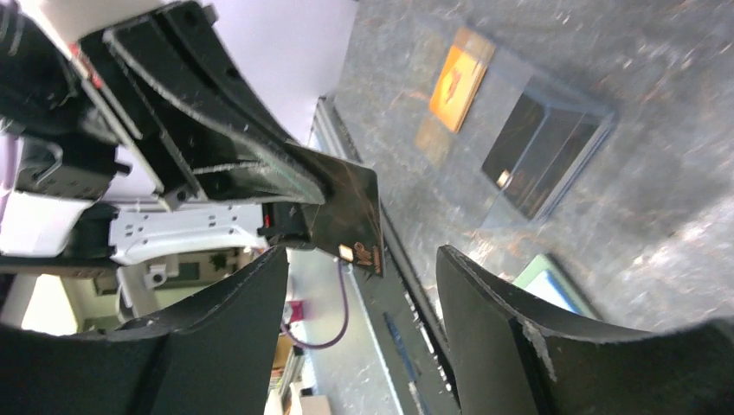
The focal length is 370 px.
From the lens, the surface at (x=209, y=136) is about 20.4 centimetres away.
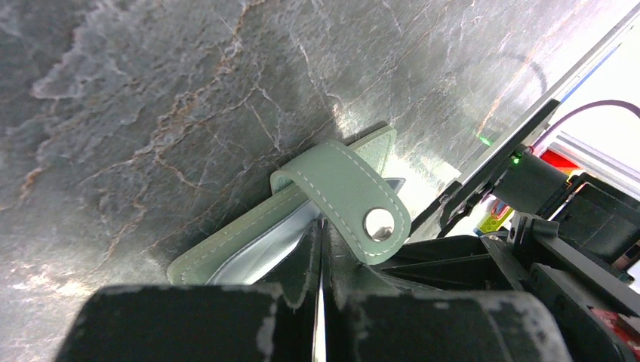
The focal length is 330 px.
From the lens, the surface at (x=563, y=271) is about 11.3 centimetres away.
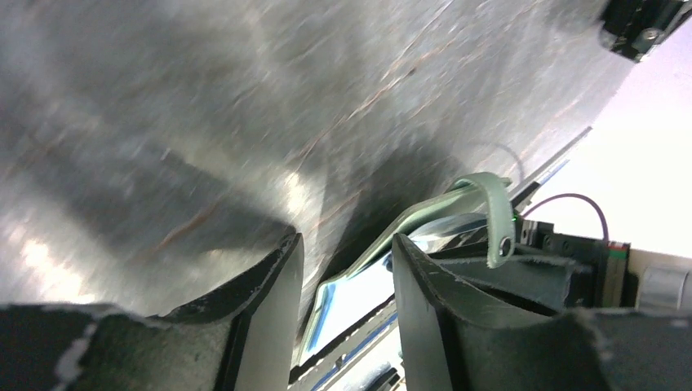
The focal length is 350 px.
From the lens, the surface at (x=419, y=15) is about 11.6 centimetres away.
